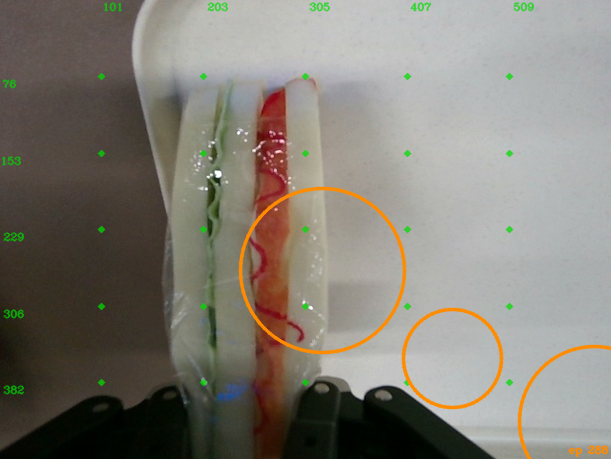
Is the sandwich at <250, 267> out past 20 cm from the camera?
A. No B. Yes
A
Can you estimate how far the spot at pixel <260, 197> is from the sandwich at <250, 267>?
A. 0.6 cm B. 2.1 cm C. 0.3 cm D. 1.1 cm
B
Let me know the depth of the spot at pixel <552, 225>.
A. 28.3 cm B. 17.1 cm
B
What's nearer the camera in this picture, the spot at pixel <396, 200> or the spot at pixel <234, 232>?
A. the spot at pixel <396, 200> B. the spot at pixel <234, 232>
B
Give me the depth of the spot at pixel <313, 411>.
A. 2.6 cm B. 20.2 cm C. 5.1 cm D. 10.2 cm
D
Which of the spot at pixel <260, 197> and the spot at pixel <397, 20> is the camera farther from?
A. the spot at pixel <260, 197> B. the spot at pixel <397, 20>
B
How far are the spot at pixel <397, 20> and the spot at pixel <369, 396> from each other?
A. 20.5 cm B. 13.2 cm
B
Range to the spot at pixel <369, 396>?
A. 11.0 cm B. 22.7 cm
A
